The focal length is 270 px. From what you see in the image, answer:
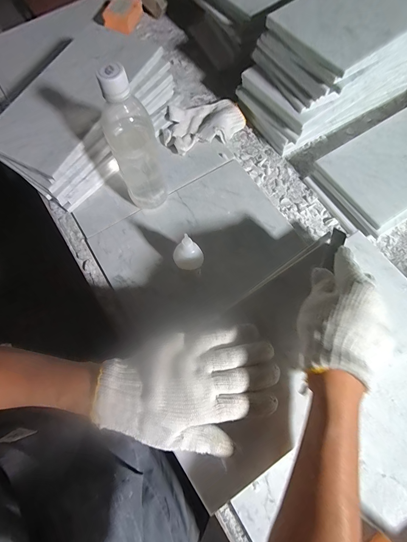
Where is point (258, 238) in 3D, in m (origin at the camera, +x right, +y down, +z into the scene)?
(0.091, -0.052, 0.452)

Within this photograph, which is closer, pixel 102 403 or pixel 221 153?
pixel 102 403

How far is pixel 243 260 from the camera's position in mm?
443

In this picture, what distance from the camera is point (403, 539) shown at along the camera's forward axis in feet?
1.00

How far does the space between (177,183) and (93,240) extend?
0.18 meters

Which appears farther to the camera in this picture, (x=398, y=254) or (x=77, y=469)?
(x=398, y=254)

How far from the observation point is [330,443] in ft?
0.66

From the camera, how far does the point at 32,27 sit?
65.6 cm

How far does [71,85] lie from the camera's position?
1.484ft

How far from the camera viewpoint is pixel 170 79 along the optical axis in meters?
0.51

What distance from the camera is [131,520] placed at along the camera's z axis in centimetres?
33.0

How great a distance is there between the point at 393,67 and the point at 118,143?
0.48 m

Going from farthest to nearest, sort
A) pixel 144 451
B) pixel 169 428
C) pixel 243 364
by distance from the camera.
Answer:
pixel 144 451, pixel 243 364, pixel 169 428

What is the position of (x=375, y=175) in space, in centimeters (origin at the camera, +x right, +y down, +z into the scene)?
(28.1, -15.4, 46.0)

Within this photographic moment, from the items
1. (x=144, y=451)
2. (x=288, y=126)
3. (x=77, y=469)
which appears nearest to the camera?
(x=77, y=469)

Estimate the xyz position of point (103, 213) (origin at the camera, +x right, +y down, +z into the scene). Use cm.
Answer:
(-17.5, -9.8, 46.6)

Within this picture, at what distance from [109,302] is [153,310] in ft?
0.24

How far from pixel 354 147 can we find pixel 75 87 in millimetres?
476

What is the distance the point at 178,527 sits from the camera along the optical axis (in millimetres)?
386

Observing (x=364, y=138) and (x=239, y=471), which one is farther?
(x=364, y=138)

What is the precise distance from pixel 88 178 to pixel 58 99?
0.12 meters

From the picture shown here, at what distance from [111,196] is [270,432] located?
43.3 centimetres

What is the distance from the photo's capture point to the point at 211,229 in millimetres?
458
